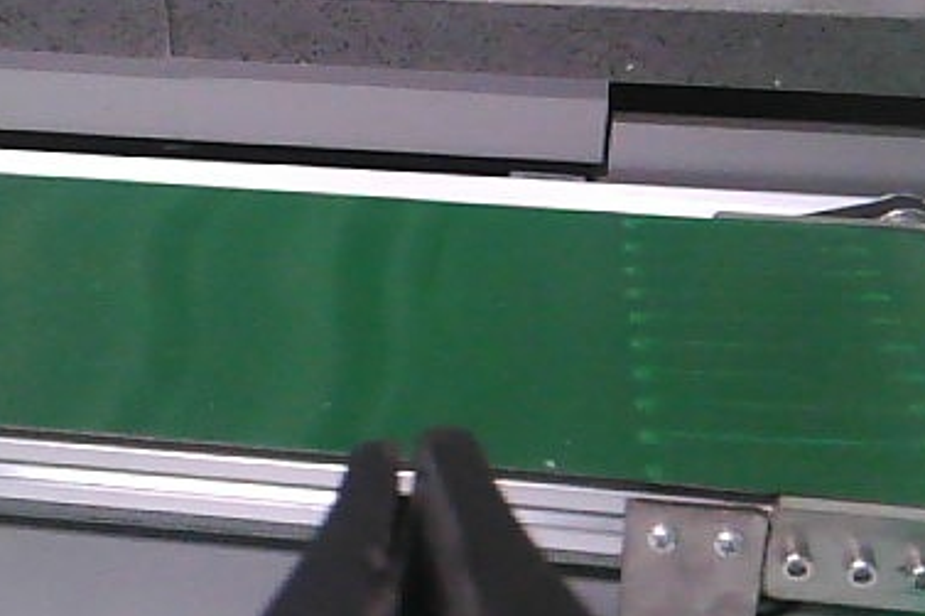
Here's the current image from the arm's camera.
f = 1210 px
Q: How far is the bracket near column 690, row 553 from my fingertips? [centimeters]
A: 20.4
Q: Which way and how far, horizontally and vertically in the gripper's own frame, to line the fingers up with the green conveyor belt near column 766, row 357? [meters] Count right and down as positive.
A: (0.101, 0.095)
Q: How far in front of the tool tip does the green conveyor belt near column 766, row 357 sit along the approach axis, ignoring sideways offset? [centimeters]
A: 21.6
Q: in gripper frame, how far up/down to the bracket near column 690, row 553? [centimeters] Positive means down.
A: 11.6
